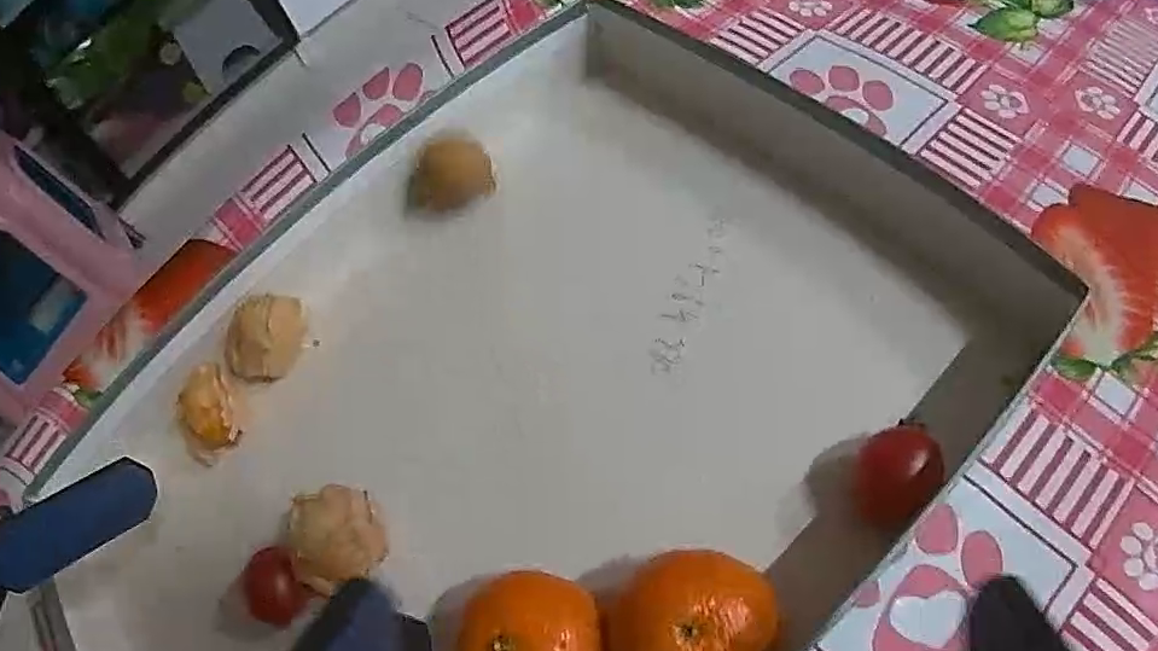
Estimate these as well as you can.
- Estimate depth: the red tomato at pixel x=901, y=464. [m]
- Around 0.174 metres.
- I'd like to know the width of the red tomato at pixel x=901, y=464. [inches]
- Roughly 1.1 inches.
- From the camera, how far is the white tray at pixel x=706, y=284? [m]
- Looks like 0.226 metres.
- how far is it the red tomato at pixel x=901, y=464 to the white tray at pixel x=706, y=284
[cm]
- Straight line: 8.5 centimetres.
